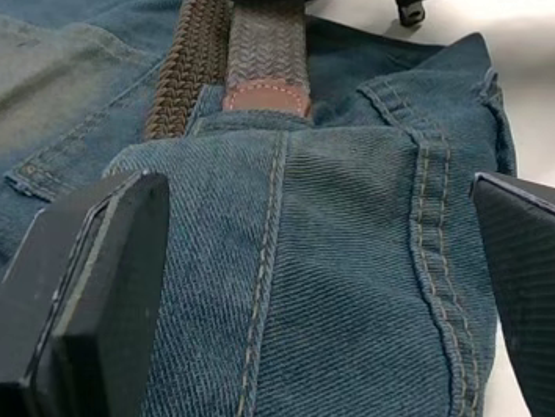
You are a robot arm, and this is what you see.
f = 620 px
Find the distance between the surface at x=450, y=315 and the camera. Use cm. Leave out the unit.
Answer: 16.3
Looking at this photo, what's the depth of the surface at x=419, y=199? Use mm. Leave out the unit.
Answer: 195
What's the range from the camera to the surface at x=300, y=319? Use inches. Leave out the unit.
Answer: 5.6
